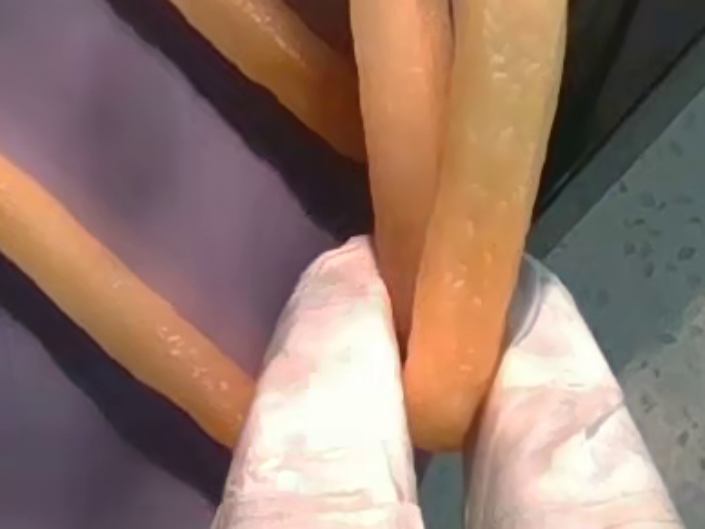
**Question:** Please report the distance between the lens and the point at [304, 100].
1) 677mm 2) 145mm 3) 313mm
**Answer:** 2)

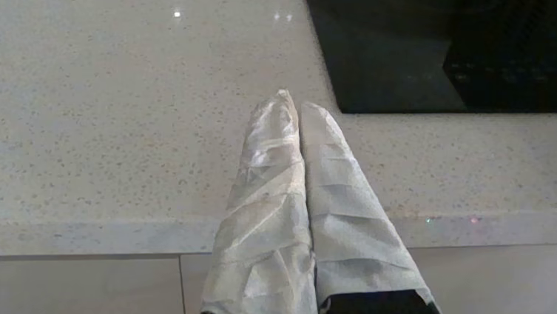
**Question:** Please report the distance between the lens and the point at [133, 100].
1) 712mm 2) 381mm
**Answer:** 2)

